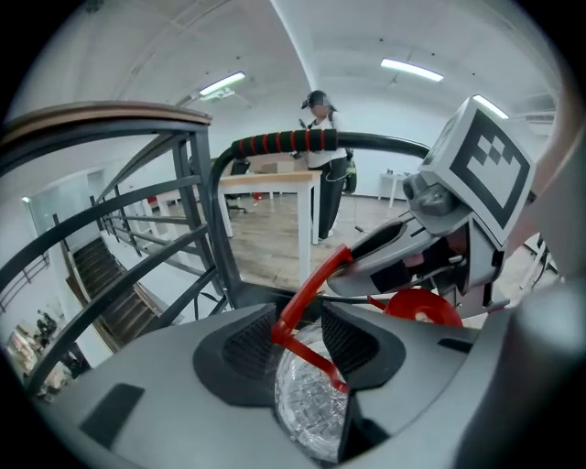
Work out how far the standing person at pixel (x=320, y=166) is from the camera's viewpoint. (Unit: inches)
51.9
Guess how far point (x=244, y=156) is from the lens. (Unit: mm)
237
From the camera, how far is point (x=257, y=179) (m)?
0.571
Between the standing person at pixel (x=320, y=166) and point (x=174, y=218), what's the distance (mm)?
1294
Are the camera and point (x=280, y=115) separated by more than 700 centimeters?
Nope.
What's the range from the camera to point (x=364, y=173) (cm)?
352.7
